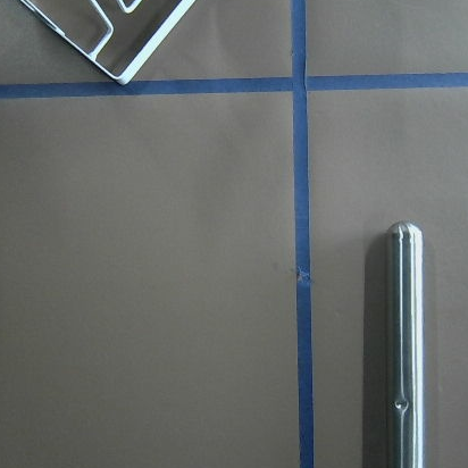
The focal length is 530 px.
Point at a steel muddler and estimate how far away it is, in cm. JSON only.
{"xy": [406, 366], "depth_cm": 34.5}
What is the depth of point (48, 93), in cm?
36.8
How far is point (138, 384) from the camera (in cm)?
36.4
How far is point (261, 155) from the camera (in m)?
0.365
